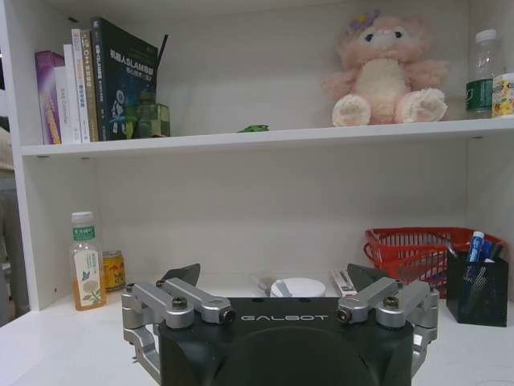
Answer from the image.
Q1. Range to the small bottle near 90,295 in centimeters? Roughly is fine. Digits only.
A1. 66

Q2. How long is the small bottle near 90,295 in actual size in centimeters? Roughly is fine. Digits only.
A2. 20

